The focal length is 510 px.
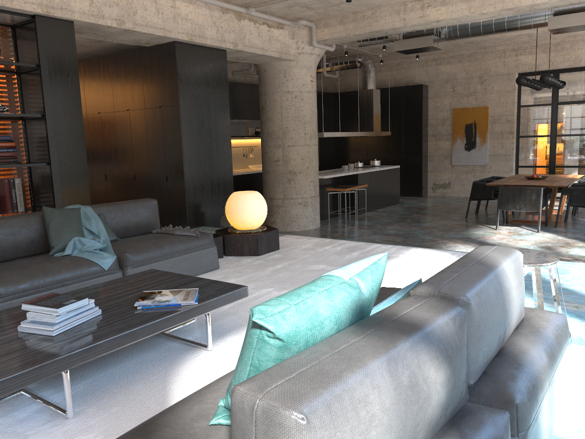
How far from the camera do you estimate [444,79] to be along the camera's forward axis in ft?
44.4

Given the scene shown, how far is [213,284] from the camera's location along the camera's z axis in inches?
124

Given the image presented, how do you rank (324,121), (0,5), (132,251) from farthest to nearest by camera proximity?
(324,121) → (0,5) → (132,251)

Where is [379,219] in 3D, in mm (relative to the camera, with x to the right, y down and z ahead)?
(1772, 6, 10302)

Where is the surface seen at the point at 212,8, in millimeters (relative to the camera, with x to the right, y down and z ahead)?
(-1120, -2968, 7123)

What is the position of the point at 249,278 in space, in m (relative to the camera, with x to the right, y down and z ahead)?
(-0.37, 0.52, 4.46)

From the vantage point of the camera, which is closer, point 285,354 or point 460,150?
point 285,354

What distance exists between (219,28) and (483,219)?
6124mm

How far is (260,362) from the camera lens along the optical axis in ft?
4.22

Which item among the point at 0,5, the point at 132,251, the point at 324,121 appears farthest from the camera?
the point at 324,121

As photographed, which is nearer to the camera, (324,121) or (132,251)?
(132,251)

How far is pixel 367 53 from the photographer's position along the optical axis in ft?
42.6

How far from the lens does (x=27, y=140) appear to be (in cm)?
582

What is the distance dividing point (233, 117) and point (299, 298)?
10.7 m

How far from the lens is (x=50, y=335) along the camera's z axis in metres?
2.37

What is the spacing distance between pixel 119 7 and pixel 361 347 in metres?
5.88

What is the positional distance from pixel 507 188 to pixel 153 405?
783 centimetres

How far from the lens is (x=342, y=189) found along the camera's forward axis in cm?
983

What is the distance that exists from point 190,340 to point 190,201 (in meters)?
4.38

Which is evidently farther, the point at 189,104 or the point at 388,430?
the point at 189,104

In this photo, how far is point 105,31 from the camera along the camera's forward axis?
612 centimetres

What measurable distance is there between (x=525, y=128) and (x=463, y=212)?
3.57 m

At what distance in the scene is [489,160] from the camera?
13.1 meters
